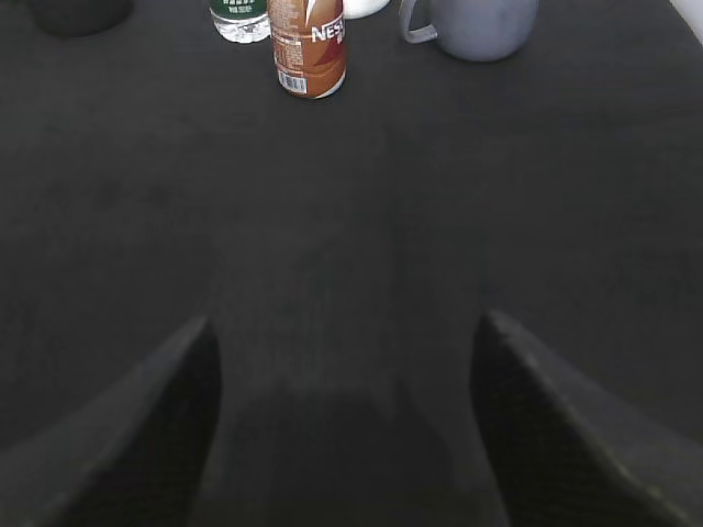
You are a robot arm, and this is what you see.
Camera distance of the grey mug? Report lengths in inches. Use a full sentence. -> In this image, the depth of the grey mug is roughly 14.8 inches.
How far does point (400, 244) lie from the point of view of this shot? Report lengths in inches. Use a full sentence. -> Point (400, 244) has a depth from the camera of 11.7 inches.
